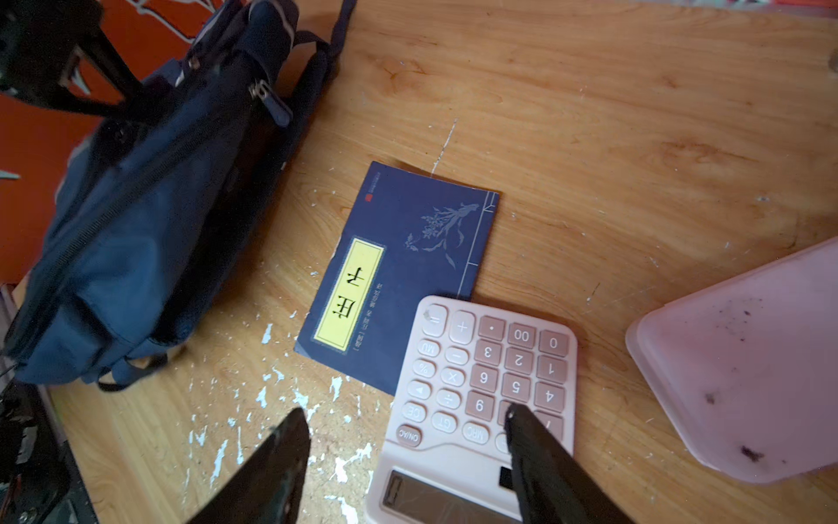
Scanning the photo from top to bottom, do you reach the pink calculator before the blue book?
A) yes B) no
=> B)
To move the pink box seen at (747, 363) farther from the frame's centre, would a left or right pan of the camera help?
A) left B) right
=> A)
From the camera's own point of view, is the pink box seen at (747, 363) toward its left or right?
A) right B) left
=> A)
As seen from the camera, a string stretched from the pink calculator to the gripper would run in which direction, left or right?
A) right B) left
=> B)
